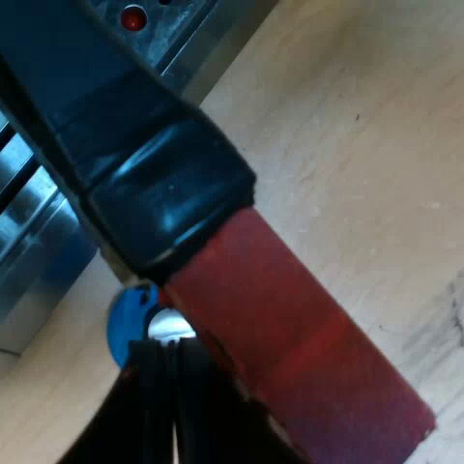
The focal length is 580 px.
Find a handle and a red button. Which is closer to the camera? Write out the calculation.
Handle: pixel (156, 184), depth ≈ 9.3 cm
Red button: pixel (133, 16), depth ≈ 23.9 cm
Compare the depths: 9.3 < 23.9
Closer: handle
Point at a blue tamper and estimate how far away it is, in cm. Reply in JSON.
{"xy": [130, 320], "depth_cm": 25.9}
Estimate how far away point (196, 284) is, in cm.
9.7
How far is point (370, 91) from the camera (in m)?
0.305
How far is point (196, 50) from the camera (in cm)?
24.4
